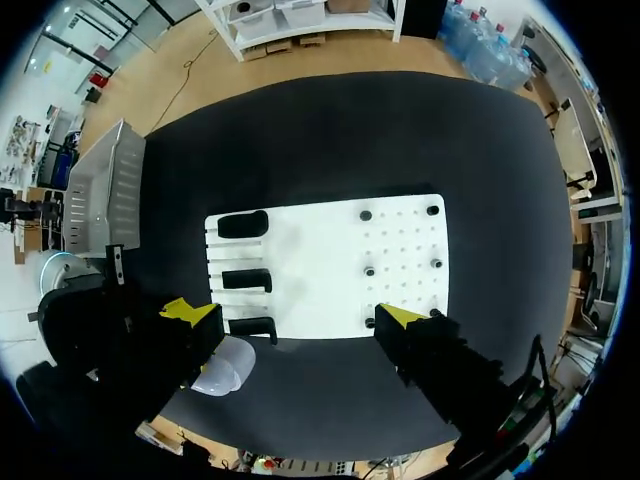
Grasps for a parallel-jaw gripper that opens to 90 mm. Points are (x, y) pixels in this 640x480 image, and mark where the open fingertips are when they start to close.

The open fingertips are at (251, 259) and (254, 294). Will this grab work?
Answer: Yes

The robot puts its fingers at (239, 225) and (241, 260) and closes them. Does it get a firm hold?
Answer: No

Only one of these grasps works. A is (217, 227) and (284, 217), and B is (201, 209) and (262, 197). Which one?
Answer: A

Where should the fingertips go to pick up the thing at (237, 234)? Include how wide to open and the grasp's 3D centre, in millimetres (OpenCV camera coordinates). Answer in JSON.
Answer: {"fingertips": [[247, 206], [249, 247]], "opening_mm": 49, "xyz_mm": [-67, -7, 238]}

